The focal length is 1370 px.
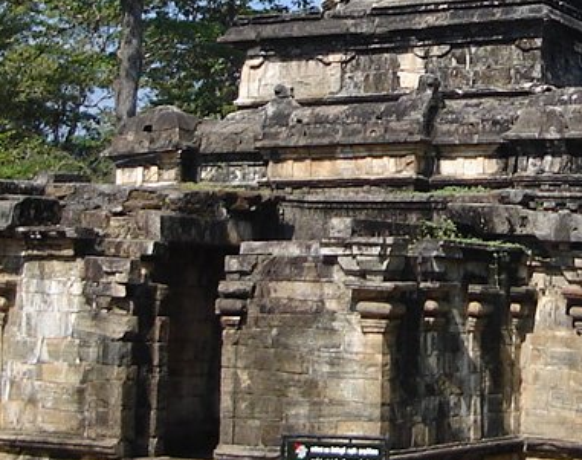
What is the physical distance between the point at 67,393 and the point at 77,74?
29128mm

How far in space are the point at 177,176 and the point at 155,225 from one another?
4373mm

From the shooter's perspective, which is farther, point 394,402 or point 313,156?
point 313,156

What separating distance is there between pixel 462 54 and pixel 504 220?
11.8ft

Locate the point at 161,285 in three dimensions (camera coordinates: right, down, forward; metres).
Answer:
(-1.19, 0.51, 12.74)

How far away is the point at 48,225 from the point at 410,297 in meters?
3.52

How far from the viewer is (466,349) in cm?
1232

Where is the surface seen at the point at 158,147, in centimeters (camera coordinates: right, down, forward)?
(-165, -103, 1716)

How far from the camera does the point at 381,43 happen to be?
1659cm

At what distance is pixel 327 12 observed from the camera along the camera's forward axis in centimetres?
1758

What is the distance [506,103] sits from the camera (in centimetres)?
1512

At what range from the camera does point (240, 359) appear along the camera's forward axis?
11.7 m

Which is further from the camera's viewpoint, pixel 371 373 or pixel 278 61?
pixel 278 61

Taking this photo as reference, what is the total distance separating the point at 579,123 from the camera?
13.8 meters

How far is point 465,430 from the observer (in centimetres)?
1222

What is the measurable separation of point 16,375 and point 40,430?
1.89 ft

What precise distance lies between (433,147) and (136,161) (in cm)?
444

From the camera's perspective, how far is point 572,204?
13.4 m

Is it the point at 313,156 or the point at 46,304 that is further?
the point at 313,156

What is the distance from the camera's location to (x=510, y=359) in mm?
13000

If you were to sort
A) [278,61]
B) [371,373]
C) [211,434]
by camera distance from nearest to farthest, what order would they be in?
[371,373], [211,434], [278,61]

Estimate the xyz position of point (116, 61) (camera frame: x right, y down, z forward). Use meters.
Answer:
(-4.89, -4.73, 38.91)

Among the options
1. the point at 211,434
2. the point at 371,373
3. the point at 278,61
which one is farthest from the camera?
the point at 278,61
